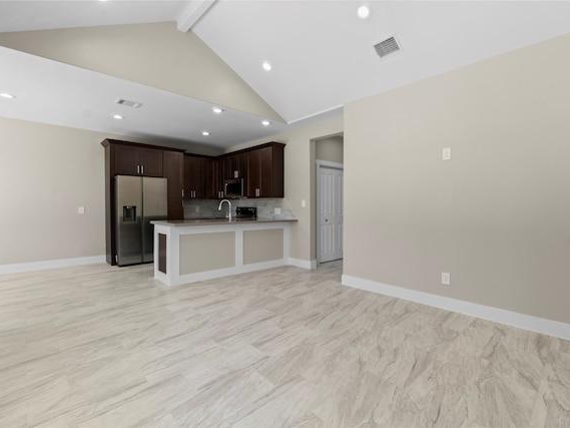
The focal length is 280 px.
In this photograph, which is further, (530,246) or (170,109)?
(170,109)

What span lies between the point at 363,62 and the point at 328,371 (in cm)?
323

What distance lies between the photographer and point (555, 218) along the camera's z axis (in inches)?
90.6

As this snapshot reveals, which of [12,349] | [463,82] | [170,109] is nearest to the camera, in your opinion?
[12,349]

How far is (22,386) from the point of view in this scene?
1843mm

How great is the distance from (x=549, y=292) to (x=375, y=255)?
1729mm

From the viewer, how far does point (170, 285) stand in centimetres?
396

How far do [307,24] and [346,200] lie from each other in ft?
7.27

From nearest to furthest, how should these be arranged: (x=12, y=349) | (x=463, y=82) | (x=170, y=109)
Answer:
1. (x=12, y=349)
2. (x=463, y=82)
3. (x=170, y=109)

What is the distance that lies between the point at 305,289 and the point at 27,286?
3.90 metres

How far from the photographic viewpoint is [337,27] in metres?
2.98

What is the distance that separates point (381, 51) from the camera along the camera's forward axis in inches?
118

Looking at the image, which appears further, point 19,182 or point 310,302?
point 19,182

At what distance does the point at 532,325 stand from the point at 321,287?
90.0 inches

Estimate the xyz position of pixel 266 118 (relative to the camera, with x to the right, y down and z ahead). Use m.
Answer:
(-0.29, -1.60, 4.68)

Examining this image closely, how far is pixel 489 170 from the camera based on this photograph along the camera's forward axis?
2.66m

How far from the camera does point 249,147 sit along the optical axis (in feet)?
19.1

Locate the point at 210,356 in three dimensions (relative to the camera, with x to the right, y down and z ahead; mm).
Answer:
(-557, 1082, 2131)

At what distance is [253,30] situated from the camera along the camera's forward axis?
3423 millimetres

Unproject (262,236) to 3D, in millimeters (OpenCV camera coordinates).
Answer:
(-384, 400, 5001)

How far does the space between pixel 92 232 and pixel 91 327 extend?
11.9 ft

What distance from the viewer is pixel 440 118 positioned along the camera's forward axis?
2.98 meters

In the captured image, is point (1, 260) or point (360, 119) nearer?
point (360, 119)
